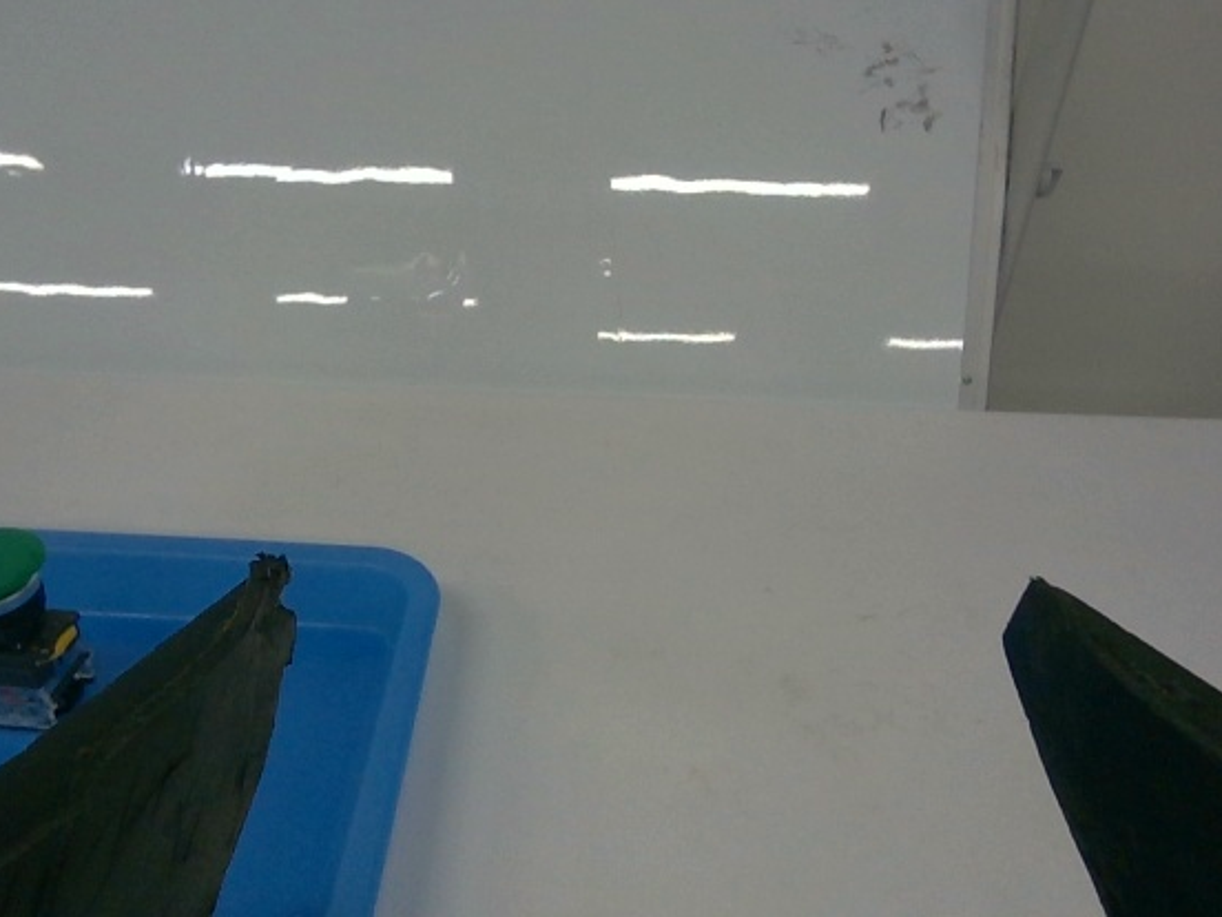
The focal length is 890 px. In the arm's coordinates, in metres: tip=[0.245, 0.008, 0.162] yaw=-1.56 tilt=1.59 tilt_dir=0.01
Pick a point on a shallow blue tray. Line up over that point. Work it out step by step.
Shallow blue tray: at (311, 856)
Where the gripper would land: below the image
Gap right in the image ≈ -0.097 m
Gap up in the image ≈ 0.118 m
Image right, in the arm's axes = (cos(yaw), sin(yaw)) = (cos(-1.56), sin(-1.56)) = (0.011, -1.000)
Image up, in the arm's axes = (-sin(yaw), cos(yaw)) = (1.000, 0.011)
Move = gap right * image right + gap up * image up = -0.097 * (0.011, -1.000) + 0.118 * (1.000, 0.011) = (0.117, 0.098) m
New position = tip + move = (0.245, 0.008) + (0.117, 0.098) = (0.362, 0.106) m
Distance to move = sqrt(0.117^2 + 0.098^2) = 0.153 m
Lined up already (within 0.02 m)? 0.153 >= 0.02, so no
